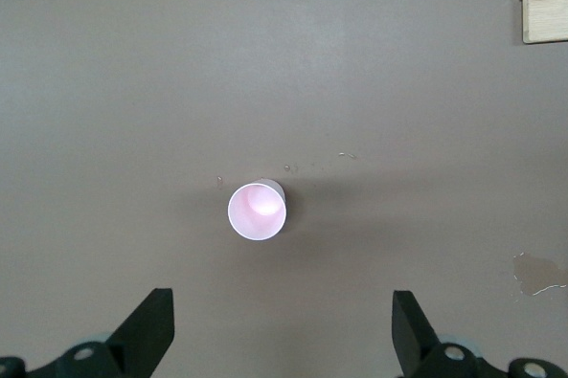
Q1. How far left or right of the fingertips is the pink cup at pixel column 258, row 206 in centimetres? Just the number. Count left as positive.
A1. 6.4

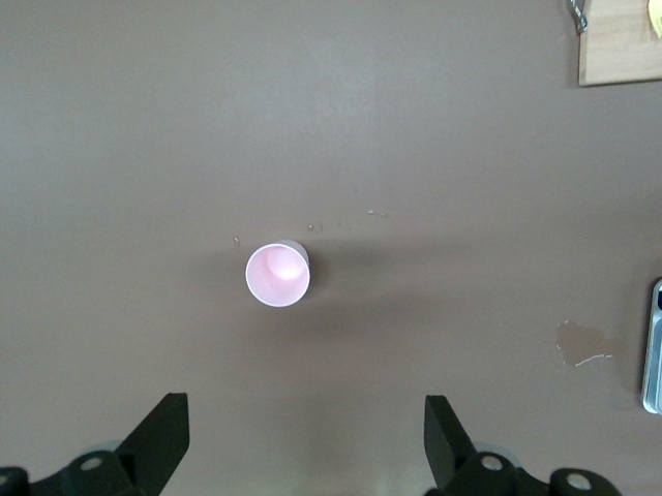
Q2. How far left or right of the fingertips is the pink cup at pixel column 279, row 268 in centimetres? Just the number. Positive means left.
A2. 6.3

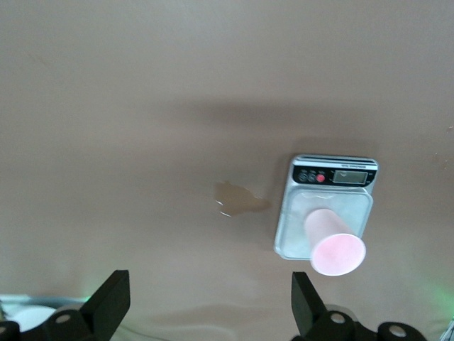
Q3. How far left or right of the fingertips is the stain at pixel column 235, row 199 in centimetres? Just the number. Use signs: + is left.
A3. -2.1

